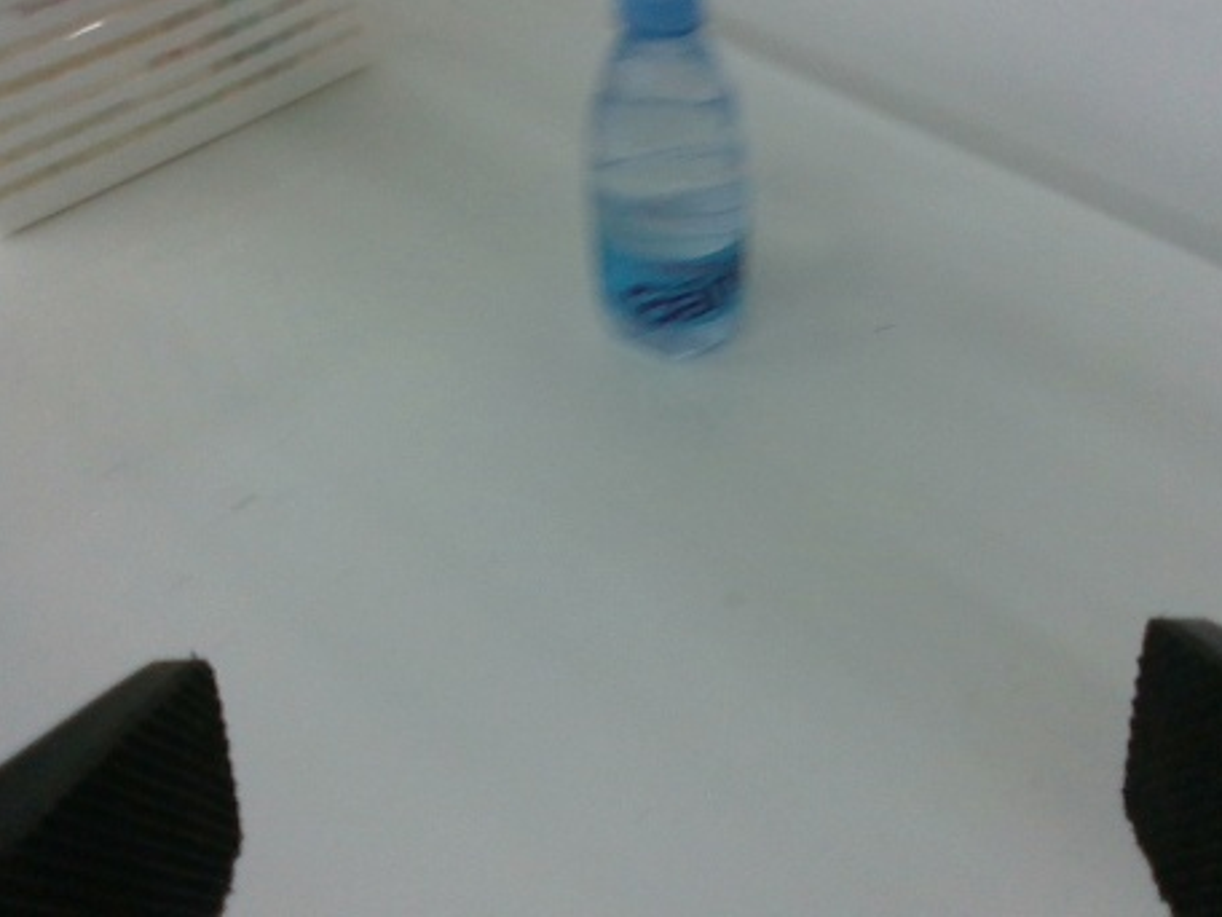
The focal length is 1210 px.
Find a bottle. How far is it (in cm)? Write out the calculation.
Location: (671, 178)
Opposite edges: (591, 165), (745, 150)
Size in pixels = sqrt((745 - 591)^2 + (165 - 150)^2) = 155 px
True size: about 6.1 cm
Distance from the camera = focal length * true size / size in pixels = 1210 * 6.1 / 155 = 47.6 cm
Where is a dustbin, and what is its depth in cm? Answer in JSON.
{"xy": [132, 63], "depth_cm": 57.4}
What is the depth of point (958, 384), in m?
0.510
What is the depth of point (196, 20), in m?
0.588
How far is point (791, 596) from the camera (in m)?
0.440
